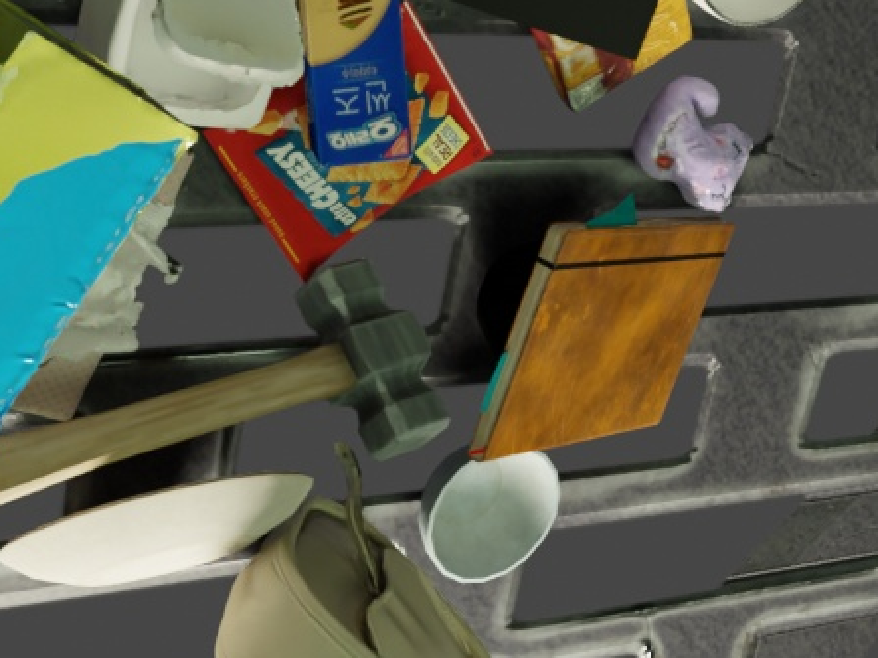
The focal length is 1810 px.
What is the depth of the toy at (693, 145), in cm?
123.9
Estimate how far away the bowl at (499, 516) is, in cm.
125.5
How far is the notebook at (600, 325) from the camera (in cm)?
120.9
